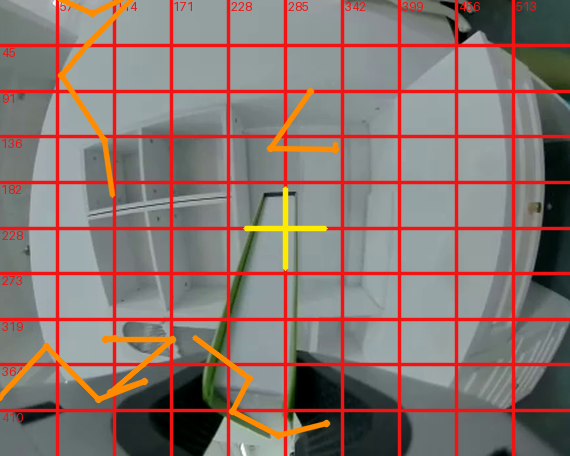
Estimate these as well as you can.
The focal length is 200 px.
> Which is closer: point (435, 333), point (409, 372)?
point (435, 333)
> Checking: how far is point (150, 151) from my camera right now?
24.1 in
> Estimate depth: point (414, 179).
20.6 in
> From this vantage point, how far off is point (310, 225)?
33.8 in
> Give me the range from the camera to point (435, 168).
17.1 in
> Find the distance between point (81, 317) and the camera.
34.9 in
